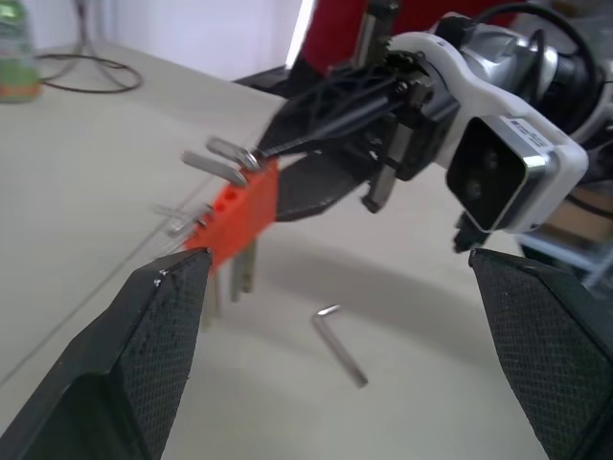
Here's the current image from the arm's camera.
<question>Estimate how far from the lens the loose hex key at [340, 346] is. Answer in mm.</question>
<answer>The loose hex key at [340, 346] sits 282 mm from the camera.</answer>
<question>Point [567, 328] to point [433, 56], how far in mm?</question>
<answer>The real-world distance between point [567, 328] and point [433, 56] is approximately 148 mm.</answer>
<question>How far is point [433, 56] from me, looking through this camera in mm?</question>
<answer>Point [433, 56] has a depth from the camera of 174 mm.</answer>
